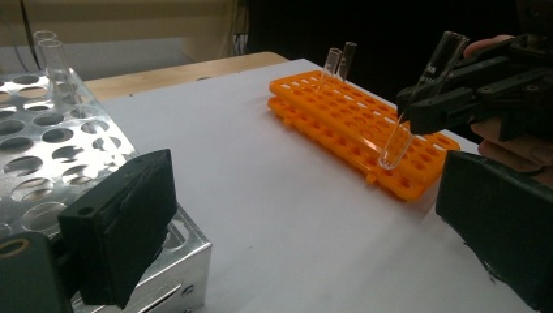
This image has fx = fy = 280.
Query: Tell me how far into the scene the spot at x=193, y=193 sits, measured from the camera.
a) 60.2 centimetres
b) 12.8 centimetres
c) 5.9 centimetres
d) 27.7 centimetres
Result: d
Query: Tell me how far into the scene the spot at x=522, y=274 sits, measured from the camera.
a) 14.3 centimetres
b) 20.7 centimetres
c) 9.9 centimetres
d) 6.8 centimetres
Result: d
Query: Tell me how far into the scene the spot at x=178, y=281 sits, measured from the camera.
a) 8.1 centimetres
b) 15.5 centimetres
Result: b
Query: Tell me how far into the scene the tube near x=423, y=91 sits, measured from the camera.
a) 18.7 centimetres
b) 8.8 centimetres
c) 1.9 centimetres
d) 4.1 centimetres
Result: a
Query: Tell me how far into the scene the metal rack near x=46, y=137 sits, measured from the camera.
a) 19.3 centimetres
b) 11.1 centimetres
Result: a
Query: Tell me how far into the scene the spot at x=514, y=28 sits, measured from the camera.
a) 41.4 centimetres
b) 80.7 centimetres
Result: b
